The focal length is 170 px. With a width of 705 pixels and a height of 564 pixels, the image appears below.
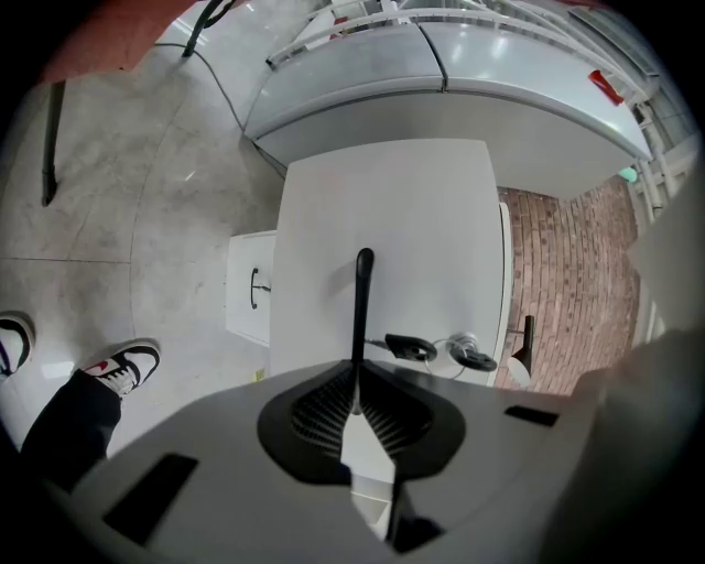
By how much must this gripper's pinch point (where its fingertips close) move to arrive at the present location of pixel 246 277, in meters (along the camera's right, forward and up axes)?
(-0.334, 0.344, 0.065)

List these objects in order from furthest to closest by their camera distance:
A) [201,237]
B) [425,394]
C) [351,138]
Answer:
[351,138] > [201,237] > [425,394]

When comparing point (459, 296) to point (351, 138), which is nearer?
point (459, 296)

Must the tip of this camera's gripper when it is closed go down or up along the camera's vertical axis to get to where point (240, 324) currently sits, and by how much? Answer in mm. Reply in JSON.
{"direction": "down", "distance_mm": 87}

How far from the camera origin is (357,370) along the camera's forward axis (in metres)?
0.10

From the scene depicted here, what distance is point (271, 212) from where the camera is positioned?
0.65 m

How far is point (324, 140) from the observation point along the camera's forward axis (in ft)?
1.58

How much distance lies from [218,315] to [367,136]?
2.582 ft

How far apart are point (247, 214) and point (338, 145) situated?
1.396 ft

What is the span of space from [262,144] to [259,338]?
2.283 feet

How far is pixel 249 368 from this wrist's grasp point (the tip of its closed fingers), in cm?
70.4

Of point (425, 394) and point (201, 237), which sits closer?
point (425, 394)

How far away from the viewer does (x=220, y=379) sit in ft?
1.49

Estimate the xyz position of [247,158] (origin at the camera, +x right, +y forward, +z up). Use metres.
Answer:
(-0.402, 0.480, 0.466)

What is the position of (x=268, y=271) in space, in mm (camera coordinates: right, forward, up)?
(-231, 420, 25)

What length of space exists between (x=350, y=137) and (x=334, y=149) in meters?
0.10

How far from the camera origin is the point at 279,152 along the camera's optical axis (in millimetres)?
539

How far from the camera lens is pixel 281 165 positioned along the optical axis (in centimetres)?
63.4

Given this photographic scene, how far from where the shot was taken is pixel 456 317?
0.732 ft

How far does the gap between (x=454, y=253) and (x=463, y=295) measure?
0.07 meters

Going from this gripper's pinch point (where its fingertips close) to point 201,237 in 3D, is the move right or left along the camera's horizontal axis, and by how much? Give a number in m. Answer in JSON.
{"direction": "left", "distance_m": 0.476}

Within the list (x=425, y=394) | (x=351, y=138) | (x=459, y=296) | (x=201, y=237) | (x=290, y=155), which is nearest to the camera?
(x=425, y=394)

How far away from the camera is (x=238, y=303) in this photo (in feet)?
1.53

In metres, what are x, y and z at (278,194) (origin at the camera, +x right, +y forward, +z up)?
(-0.342, 0.666, 0.393)

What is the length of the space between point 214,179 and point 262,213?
0.23 metres

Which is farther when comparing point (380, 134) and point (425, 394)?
point (380, 134)

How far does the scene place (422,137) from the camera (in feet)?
1.37
